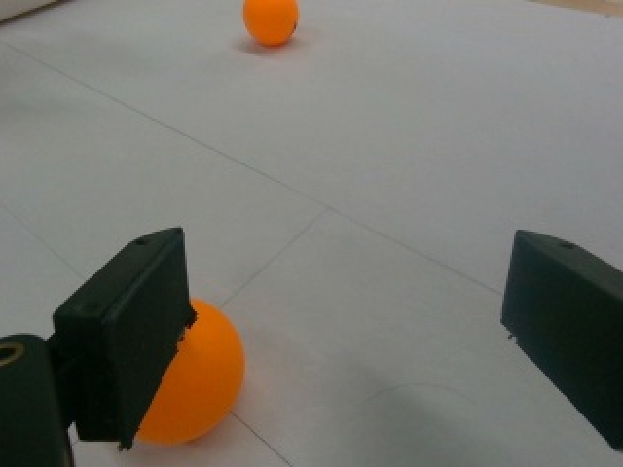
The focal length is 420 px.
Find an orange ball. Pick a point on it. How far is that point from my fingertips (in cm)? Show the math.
Where the fingertips would meet: pixel (340, 257), depth ≈ 11.2 cm
Orange ball: pixel (193, 399), depth ≈ 11.2 cm
Ahead = object depth - fingertip depth = 11.2 - 11.2 = 0.0 cm
Right of the fingertips ≈ -3.9 cm
Down from the fingertips ≈ 3.8 cm
Total distance = sqrt(ahead^2 + right^2 + down^2) = sqrt(0.0^2 + (-3.9)^2 + 3.8^2) = 5.4 cm
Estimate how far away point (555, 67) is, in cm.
27.4
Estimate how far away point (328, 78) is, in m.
0.276
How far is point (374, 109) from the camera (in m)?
0.248
